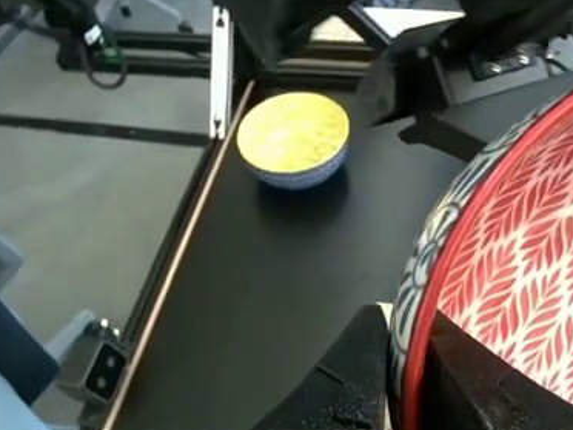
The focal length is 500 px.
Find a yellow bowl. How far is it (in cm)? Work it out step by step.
Position in the image: (294, 139)
Opposite edges: (236, 141), (348, 141)
Apparent size = 348 − 236 = 112 px
Actual size ≈ 11.9 cm
Depth = focal length × actual size ÷ apparent size = 500 × 11.9 ÷ 112 = 53.1 cm
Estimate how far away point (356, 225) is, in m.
0.512
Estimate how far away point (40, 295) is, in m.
1.347
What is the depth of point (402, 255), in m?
0.489
